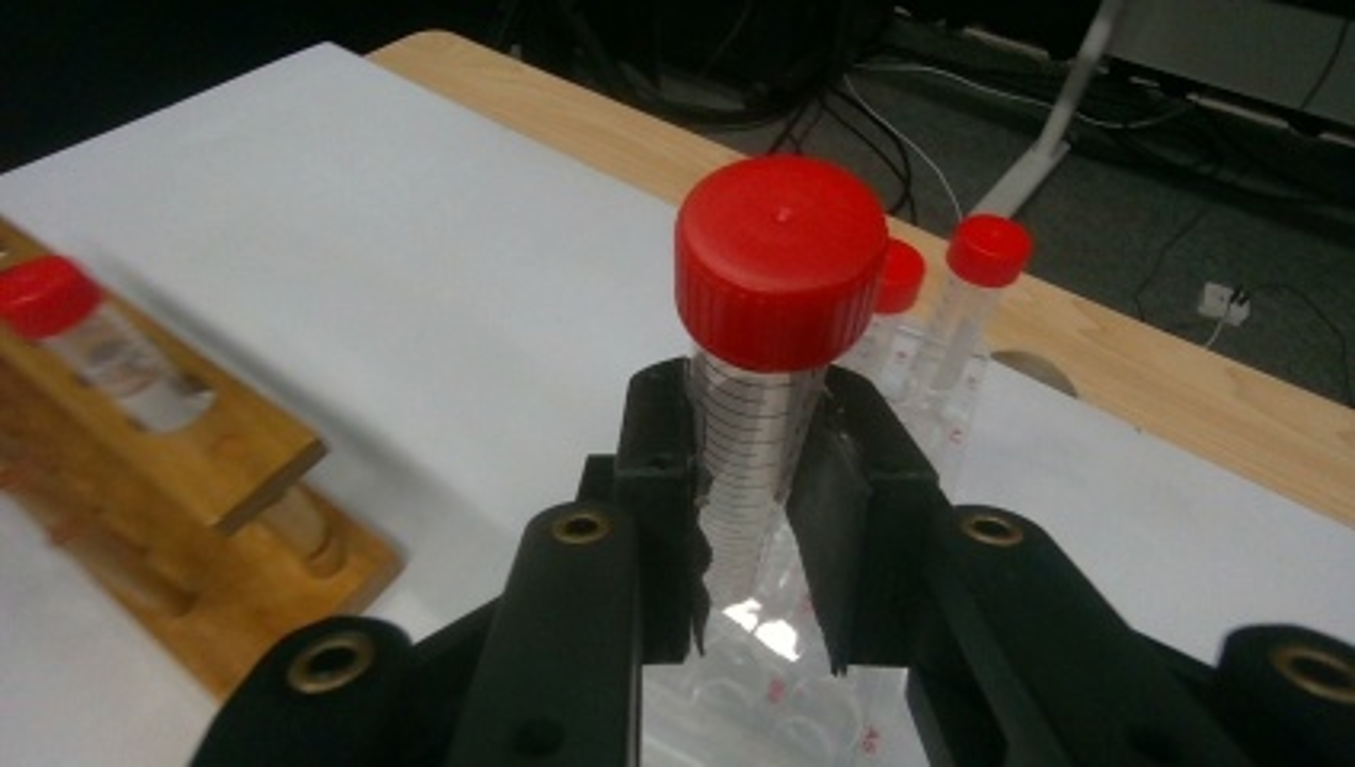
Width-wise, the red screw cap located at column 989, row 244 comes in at 19mm.
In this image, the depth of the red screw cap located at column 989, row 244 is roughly 188mm.
